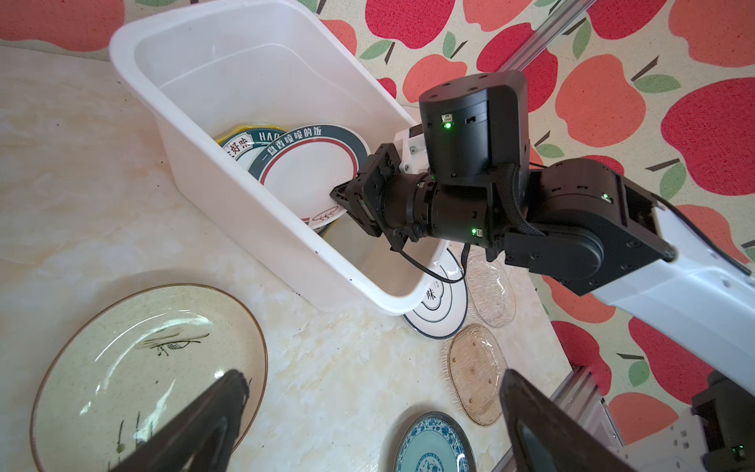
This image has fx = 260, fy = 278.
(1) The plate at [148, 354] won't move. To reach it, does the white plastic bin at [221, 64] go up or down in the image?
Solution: Down.
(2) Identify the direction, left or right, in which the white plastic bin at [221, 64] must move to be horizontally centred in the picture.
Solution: Right.
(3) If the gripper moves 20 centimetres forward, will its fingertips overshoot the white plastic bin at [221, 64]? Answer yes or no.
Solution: No.
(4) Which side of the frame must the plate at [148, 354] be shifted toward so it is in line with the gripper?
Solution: Right.
